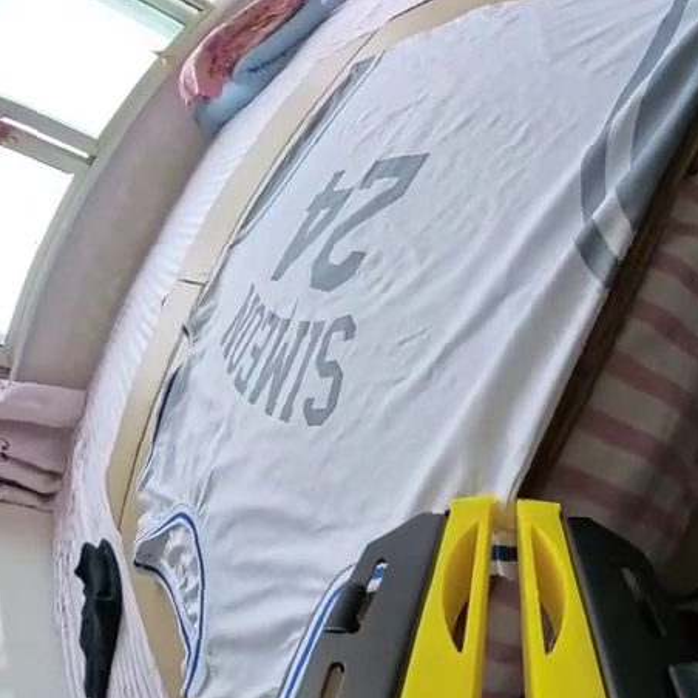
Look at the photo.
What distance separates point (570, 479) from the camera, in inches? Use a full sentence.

Point (570, 479) is at a depth of 10.1 in.

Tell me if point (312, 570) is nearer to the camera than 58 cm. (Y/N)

Y.

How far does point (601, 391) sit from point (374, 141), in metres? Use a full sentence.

The segment joining point (374, 141) and point (601, 391) has a length of 0.524 m.

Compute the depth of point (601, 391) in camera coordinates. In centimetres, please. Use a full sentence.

In this image, the depth of point (601, 391) is roughly 26.2 cm.

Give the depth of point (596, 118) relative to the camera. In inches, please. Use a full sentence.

Point (596, 118) has a depth from the camera of 13.4 in.

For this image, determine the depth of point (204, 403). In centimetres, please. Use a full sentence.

The range from the camera to point (204, 403) is 71.7 cm.

